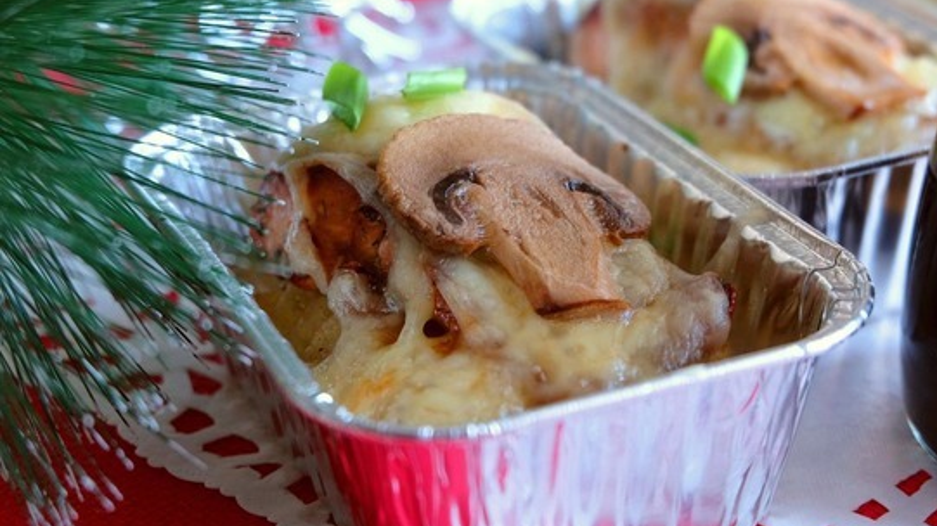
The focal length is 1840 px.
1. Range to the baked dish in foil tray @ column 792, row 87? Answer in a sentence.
I'd estimate 13.0 in.
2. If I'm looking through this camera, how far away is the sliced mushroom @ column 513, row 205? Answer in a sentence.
The camera is 10.2 in from the sliced mushroom @ column 513, row 205.
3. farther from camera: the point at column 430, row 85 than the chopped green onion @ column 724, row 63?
no
